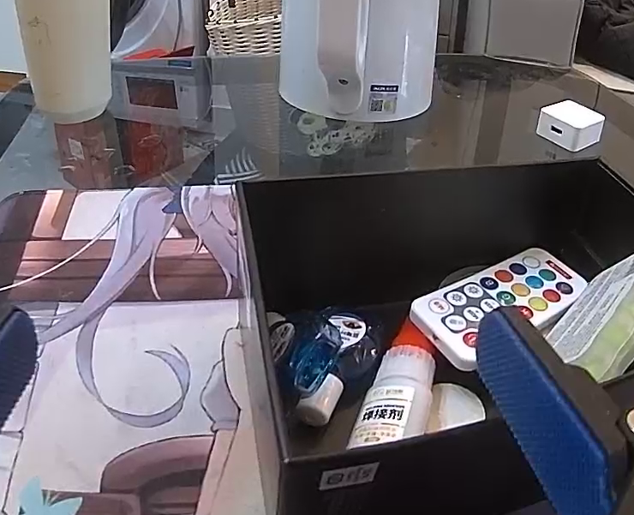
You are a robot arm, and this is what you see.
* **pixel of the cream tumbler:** (62, 41)
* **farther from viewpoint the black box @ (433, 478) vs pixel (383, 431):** Pixel (383, 431).
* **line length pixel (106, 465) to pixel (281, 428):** 10 cm.
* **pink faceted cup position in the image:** Not in this picture.
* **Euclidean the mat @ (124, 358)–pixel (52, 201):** 14 cm.
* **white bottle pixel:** (390, 401)
